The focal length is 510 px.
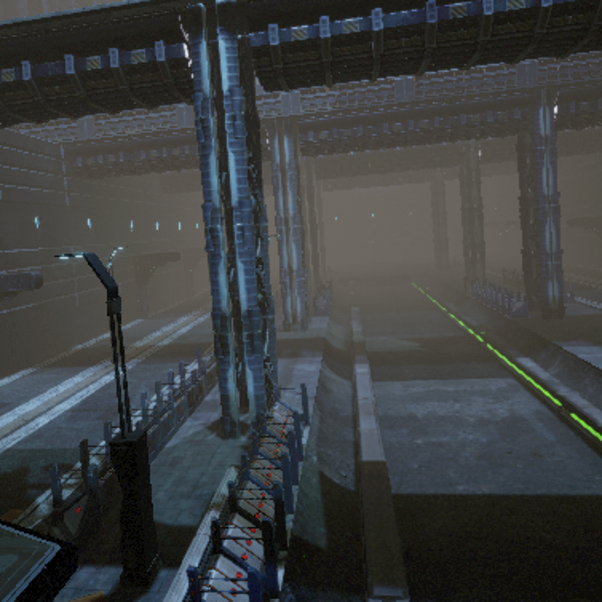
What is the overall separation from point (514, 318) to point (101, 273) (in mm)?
25913

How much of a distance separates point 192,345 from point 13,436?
488 inches

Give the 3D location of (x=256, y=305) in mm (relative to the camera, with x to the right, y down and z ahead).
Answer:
(-1298, 78, 14165)

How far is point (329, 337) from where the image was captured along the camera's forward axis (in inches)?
1143

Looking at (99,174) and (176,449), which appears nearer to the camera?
(176,449)

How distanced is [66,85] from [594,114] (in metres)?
25.6

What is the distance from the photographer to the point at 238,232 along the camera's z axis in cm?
1382

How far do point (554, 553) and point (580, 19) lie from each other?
12.2 metres

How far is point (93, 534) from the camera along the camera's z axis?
10208 millimetres

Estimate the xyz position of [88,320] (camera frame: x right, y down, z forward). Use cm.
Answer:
(-1343, 111, 3127)

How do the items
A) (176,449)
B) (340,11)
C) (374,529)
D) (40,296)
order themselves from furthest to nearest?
(40,296), (176,449), (340,11), (374,529)

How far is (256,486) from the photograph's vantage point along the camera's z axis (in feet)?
35.1

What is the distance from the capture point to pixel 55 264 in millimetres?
27474

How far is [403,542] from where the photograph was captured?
38.2ft

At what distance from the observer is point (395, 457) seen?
15.7m

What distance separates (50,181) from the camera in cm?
2705

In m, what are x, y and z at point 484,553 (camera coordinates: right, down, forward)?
(3.66, 5.06, 11.17)

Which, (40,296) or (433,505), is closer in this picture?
(433,505)

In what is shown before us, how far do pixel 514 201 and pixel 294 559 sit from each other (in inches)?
2824

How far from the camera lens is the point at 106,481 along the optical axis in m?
11.0

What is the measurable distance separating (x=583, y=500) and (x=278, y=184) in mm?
20584

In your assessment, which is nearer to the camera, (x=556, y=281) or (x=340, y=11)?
(x=340, y=11)

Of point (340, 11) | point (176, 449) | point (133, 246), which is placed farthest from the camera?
point (133, 246)
